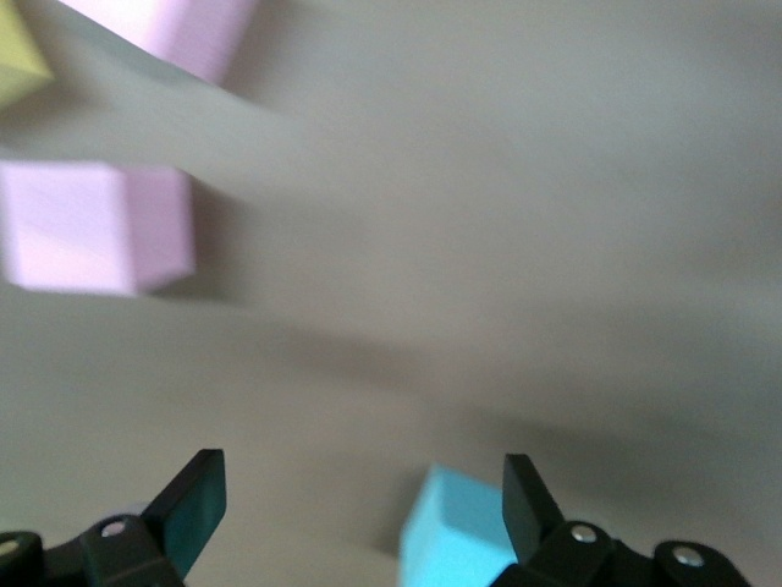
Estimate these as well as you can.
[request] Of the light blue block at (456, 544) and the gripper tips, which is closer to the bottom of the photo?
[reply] the light blue block at (456, 544)
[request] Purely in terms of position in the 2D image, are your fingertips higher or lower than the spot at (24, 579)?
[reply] higher
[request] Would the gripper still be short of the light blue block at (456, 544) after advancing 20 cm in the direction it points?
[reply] no
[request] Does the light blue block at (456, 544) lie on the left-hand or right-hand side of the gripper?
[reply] right
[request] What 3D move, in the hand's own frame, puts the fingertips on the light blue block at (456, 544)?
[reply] right: 4.2 cm, then down: 7.3 cm, then forward: 7.6 cm
